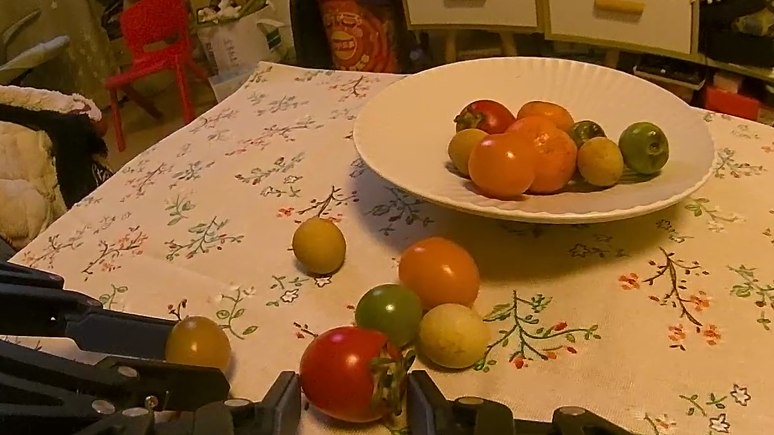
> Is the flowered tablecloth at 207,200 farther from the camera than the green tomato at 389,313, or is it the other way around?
The flowered tablecloth, I'd say.
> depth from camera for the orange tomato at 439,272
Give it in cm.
Maybe 18.5 centimeters.
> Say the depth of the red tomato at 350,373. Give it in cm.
I'd estimate 13.7 centimeters.
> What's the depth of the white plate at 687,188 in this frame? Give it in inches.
Somewhere near 6.3 inches.
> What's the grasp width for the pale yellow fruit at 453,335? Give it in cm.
Roughly 2.7 centimeters.
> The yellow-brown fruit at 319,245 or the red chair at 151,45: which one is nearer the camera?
The yellow-brown fruit is nearer the lens.
